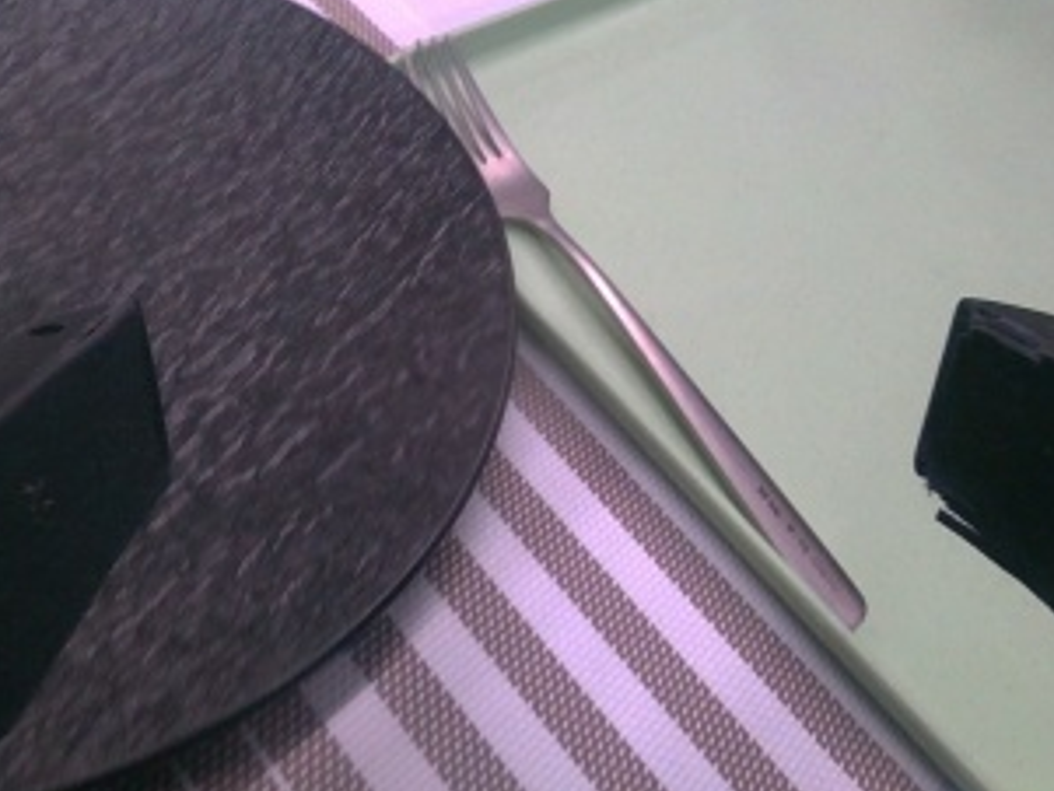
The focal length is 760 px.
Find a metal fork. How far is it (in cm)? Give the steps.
Pixel: (439, 71)
Edges: (418, 50), (847, 626)
Size in pixels = sqrt((847 - 418)**2 + (626 - 50)**2) = 718 px
True size ~ 20.3 cm
Distance = focal length * true size / size in pixels = 760 * 20.3 / 718 = 21.5 cm
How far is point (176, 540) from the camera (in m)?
0.147
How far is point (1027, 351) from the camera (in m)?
0.076
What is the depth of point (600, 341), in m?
0.205
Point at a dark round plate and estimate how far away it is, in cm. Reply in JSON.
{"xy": [54, 141], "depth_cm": 18.6}
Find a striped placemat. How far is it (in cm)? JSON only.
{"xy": [583, 673], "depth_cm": 16.3}
